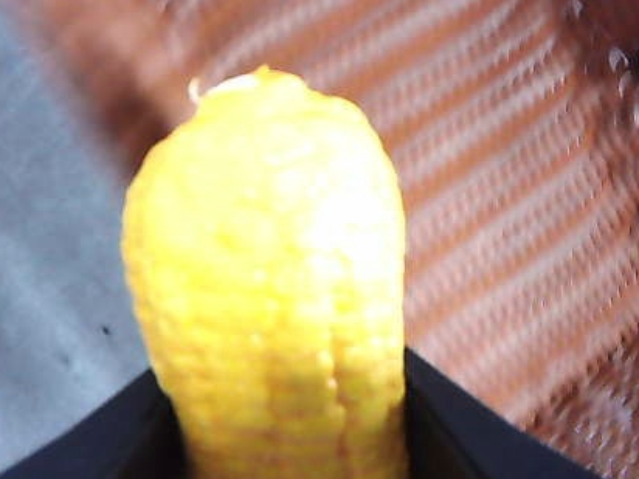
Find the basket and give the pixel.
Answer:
(512, 161)

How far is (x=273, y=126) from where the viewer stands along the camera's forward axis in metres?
0.10

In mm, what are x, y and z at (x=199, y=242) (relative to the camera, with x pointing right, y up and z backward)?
(-16, 0, -94)

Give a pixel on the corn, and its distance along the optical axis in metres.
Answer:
(272,334), 0.096 metres

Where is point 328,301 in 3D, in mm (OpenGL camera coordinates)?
(1, -8, -95)

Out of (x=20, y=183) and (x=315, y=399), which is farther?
(x=20, y=183)

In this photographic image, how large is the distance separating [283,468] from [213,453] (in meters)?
0.01

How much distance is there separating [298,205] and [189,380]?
1.19 inches

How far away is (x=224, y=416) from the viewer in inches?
4.01

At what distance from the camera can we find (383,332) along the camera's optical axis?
0.336 ft

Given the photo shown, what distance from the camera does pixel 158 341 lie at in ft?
0.33

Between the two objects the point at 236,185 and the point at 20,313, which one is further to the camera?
the point at 20,313

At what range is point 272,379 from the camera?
9.8cm

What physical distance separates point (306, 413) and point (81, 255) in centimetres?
29.1

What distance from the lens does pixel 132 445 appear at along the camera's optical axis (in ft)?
0.31

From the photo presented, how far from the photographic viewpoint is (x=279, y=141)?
0.10m

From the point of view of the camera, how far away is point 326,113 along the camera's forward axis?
0.330 ft

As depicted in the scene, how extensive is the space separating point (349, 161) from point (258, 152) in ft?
0.04

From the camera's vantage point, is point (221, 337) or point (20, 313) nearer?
point (221, 337)
